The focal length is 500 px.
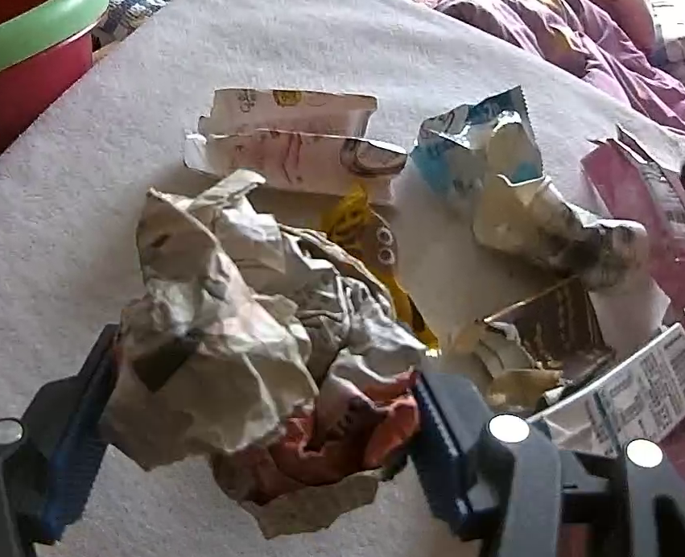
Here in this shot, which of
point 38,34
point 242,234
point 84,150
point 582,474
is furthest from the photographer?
point 84,150

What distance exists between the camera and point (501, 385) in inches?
7.72

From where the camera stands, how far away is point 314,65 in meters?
0.298

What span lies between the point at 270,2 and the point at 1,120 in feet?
0.737

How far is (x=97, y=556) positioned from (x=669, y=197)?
1.051ft

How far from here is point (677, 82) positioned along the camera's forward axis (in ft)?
3.662

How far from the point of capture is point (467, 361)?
0.211 meters

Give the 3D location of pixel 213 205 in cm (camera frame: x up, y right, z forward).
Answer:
(1.5, -2.6, 9.8)

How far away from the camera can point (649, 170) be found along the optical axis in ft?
0.855

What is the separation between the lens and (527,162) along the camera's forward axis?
27.2 centimetres

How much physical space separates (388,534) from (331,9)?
0.351 metres

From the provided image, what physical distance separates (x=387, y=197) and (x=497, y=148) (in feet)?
0.232

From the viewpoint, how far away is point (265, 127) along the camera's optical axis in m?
0.221

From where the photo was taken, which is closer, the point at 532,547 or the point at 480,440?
the point at 532,547

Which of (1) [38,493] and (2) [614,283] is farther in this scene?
(2) [614,283]

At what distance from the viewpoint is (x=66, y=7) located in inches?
7.28

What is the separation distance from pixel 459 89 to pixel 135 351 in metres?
0.312

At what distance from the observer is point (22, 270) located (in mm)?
171

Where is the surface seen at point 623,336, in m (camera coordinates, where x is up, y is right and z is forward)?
(-0.037, 0.160, 0.247)

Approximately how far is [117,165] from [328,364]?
0.169 meters

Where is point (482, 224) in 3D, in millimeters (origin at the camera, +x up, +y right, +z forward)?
(26, 72, 247)

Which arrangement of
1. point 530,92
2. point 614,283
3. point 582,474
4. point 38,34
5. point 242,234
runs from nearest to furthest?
point 582,474 → point 242,234 → point 38,34 → point 614,283 → point 530,92

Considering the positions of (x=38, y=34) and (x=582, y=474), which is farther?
(x=38, y=34)
